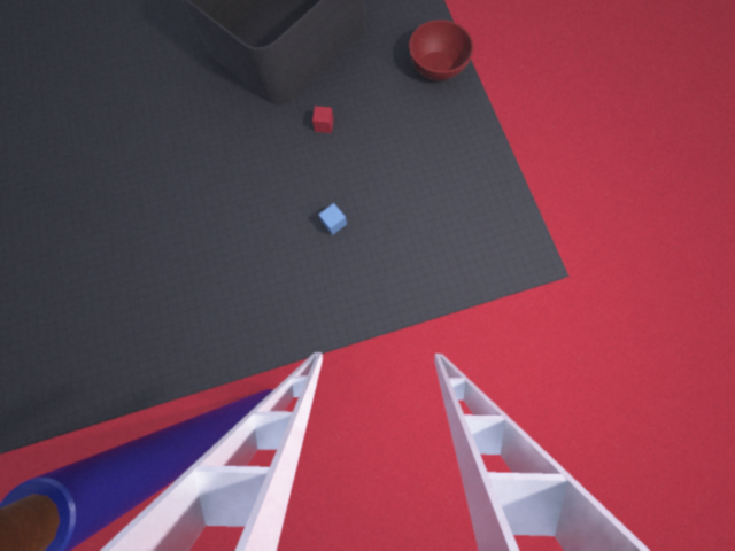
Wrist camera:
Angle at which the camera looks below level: 77 degrees
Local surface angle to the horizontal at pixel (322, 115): 1 degree
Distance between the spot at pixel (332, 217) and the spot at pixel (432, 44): 0.314 metres
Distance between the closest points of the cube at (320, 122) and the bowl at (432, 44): 0.132 metres
